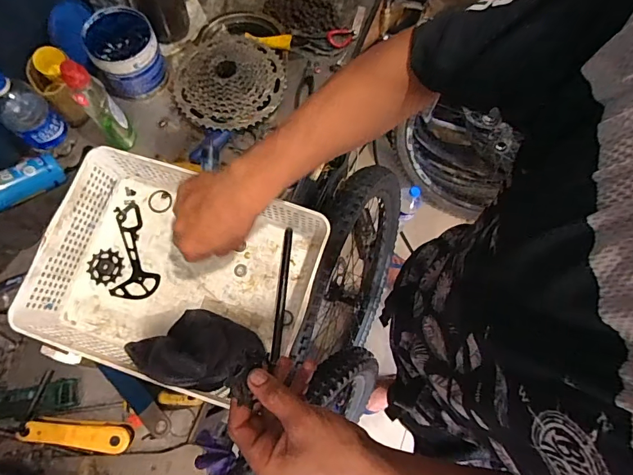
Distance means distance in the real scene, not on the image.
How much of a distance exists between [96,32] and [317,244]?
477mm

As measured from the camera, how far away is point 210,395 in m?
0.465

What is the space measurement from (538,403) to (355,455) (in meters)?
0.148

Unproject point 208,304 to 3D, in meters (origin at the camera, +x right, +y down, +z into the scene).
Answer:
(-0.147, 0.091, 0.566)

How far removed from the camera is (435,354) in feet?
1.430

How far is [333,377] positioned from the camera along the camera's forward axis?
32.55 inches

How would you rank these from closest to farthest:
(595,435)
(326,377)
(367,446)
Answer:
(595,435)
(367,446)
(326,377)

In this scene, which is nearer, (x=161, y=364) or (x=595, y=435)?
(x=595, y=435)

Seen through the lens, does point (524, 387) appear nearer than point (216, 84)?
Yes

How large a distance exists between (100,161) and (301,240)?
28.8cm

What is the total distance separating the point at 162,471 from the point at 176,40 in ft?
2.186

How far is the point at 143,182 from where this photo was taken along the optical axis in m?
0.609

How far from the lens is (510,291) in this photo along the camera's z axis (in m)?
0.310

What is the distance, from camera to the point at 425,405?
55.1cm

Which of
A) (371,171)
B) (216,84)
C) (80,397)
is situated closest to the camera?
(80,397)

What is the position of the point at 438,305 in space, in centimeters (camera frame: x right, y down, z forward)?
(12.7, 7.1, 43.4)

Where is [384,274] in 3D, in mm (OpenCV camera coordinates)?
(224, 123, 1370)

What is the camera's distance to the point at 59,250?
528 millimetres

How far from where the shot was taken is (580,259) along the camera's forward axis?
239 millimetres

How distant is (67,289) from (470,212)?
1286 mm

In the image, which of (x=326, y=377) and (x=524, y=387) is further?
(x=326, y=377)

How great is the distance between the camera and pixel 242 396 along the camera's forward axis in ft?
1.220
